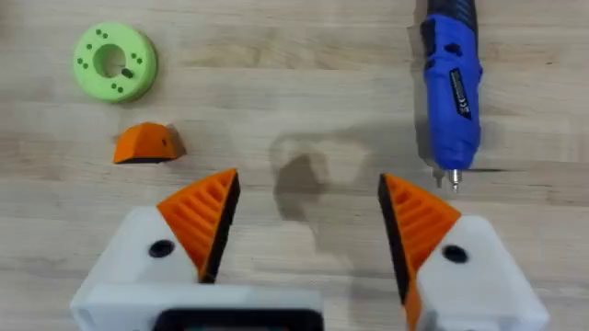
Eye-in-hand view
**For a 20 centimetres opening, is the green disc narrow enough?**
Yes

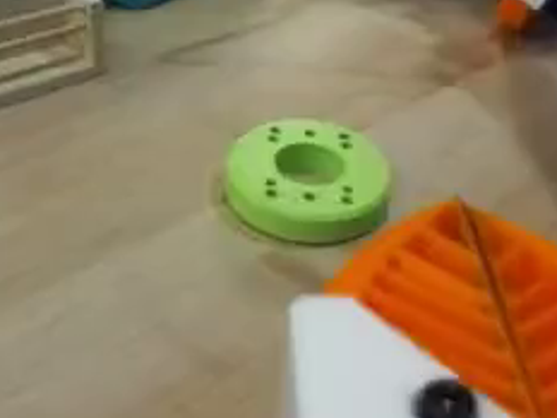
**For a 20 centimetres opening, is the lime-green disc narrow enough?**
Yes

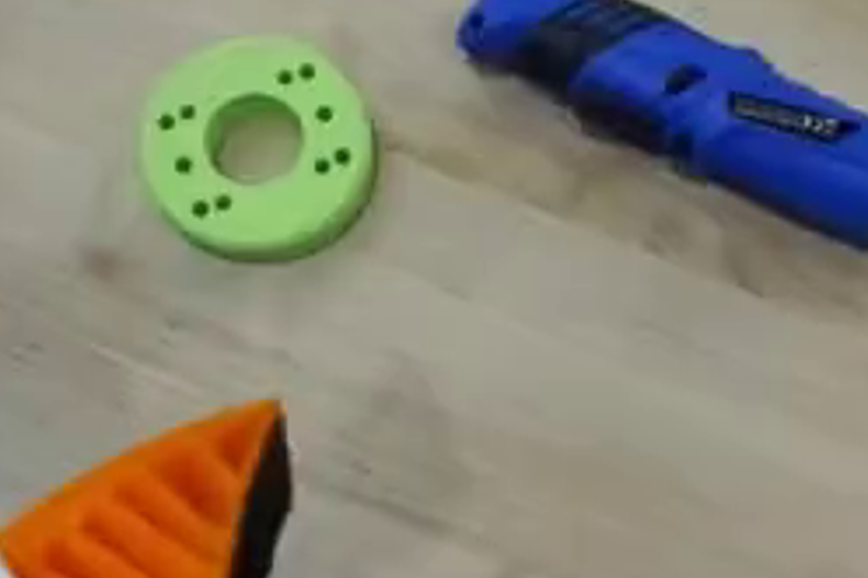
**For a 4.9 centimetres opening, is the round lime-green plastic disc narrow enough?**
No

